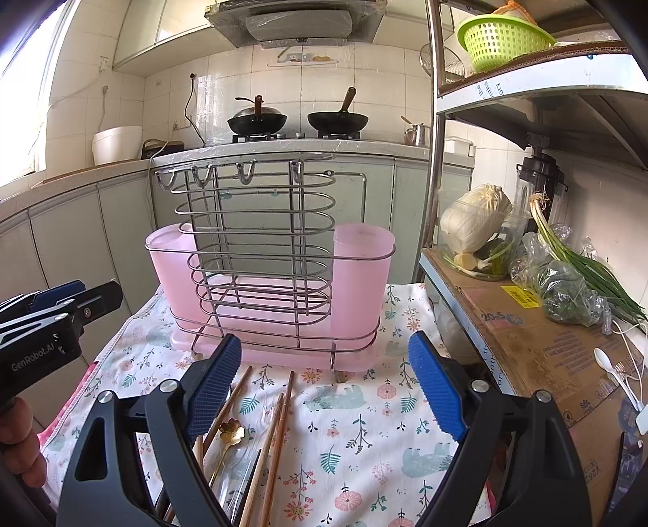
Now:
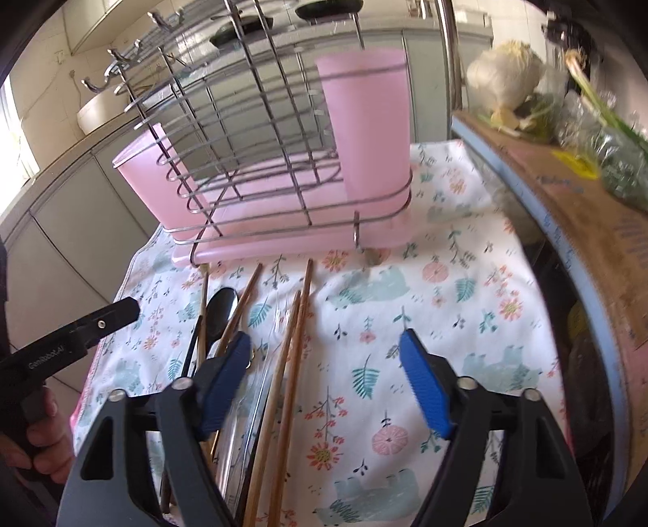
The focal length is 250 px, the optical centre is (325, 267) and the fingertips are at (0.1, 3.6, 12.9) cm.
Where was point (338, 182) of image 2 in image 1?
[325, 317]
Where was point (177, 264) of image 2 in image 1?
[174, 346]
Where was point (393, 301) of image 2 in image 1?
[354, 410]
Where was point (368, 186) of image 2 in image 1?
[347, 330]
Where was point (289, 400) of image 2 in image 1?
[273, 471]
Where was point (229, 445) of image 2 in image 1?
[221, 496]
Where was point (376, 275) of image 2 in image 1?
[342, 390]
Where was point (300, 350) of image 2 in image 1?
[282, 436]
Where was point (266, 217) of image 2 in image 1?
[263, 333]
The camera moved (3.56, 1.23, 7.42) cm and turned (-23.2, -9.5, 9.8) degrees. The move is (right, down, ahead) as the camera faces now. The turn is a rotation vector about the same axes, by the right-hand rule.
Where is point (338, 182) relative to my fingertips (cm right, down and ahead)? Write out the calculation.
Match in image 1: (325, 317)
Lens distortion: too large to triangulate
Depth ≈ 24.3 cm
Right of the camera ≈ 1.3 cm
Down from the camera ≈ -8.6 cm
From the fingertips = (right, down, depth) − fingertips = (1.3, -8.6, 24.3) − (0.1, 3.6, 12.9) = (1.2, -12.2, 11.4) cm
Would the fingertips close on that exact spot? no
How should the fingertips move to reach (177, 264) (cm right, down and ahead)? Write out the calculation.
Match in image 1: (174, 346)
Lens distortion: large, but it mostly cancels out here
With the camera's turn undone = (174, 346) rotated by (23.2, 9.5, -9.8) degrees = (238, 259)
Shift in x = 238 − 177 = 61 px
Pixels from centre = 238 − 325 = -87 px
Depth = (focal length × move right − pixels from centre × move ahead) / shift = (250 × 3.56 − (-87) × 7.42) / 61 = (890 − (-645.54)) / 61 = 1535.54 / 61 = 25.2 cm
Right of the camera ≈ -17.1 cm
Down from the camera ≈ -0.3 cm
From the fingertips = (right, down, depth) − fingertips = (-17.1, -0.3, 25.2) − (0.1, 3.6, 12.9) = (-17.2, -3.9, 12.3) cm
Would the fingertips close on that exact spot? no
